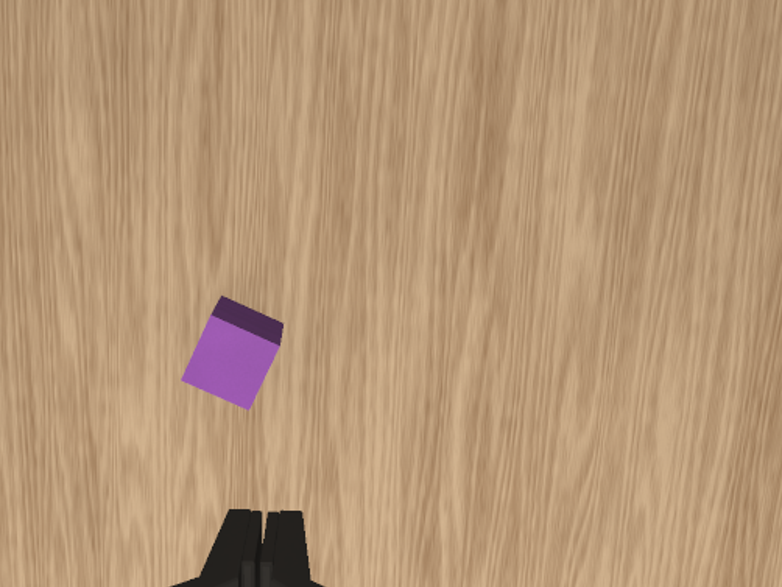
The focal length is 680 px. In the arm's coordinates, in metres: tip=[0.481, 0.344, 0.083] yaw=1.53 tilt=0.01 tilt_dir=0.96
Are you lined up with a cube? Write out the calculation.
Cube: at (234, 352)
Spot straight below the gripper: (292, 333)
Offset right in the picture ≈ -0.019 m
Offset up in the picture ≈ 0.001 m
Picture right, in the arm's axes = (cos(yaw), sin(yaw)) = (cos(1.53), sin(1.53)) = (0.041, 0.999)
Picture up, in the arm's axes = (-sin(yaw), cos(yaw)) = (-0.999, 0.041)
Move = offset right · picture right + offset up · picture up = -0.019 · (0.041, 0.999) + 0.001 · (-0.999, 0.041) = (-0.002, -0.019) m
Target = tip + move = (0.481, 0.344) + (-0.002, -0.019) = (0.479, 0.325) m
Distance to move = √((-0.002)² + (-0.019)²) = 0.019 m
Lined up (within 0.02 m)? 0.019 < 0.02, so yes
